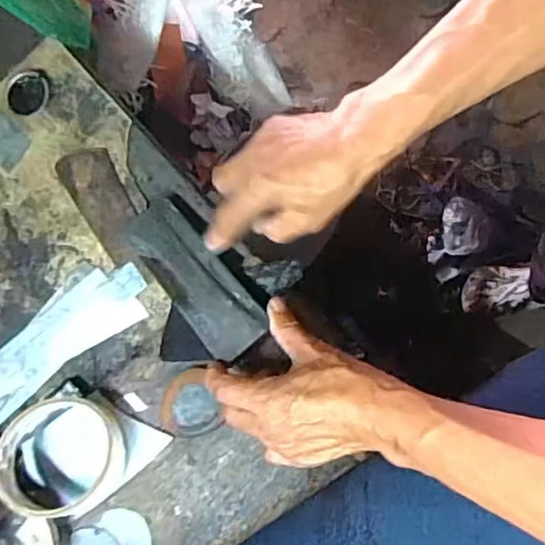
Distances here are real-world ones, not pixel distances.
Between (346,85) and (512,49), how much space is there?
105.7 cm

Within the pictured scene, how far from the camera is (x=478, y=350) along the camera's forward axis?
49.32 inches

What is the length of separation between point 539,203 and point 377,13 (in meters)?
0.616

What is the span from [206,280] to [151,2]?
36.8 cm

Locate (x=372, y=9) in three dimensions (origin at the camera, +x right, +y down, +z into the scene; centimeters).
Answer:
(24.8, -65.6, 140.4)

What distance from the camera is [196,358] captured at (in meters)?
0.494

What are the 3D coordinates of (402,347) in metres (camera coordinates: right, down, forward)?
(0.286, 0.163, 1.273)

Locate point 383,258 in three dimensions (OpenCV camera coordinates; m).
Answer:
(0.258, -0.033, 1.329)

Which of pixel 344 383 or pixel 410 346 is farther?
pixel 410 346

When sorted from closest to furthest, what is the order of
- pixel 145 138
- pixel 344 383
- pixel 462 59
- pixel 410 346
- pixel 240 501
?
pixel 462 59 → pixel 344 383 → pixel 240 501 → pixel 145 138 → pixel 410 346

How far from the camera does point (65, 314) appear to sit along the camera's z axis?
54.5 centimetres

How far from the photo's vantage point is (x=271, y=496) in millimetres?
471

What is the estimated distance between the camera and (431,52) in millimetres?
371

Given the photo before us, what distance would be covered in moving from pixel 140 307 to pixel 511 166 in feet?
3.438

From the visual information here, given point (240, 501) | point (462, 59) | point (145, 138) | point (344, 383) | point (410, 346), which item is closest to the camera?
point (462, 59)

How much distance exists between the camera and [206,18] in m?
0.686

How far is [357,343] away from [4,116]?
2.860ft

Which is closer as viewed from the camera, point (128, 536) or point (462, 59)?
point (462, 59)

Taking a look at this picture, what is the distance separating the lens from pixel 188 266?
500 millimetres

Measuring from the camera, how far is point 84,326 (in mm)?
540

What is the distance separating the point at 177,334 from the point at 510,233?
97.1 centimetres

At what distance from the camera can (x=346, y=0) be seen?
1.410 meters

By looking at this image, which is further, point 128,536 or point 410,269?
point 410,269
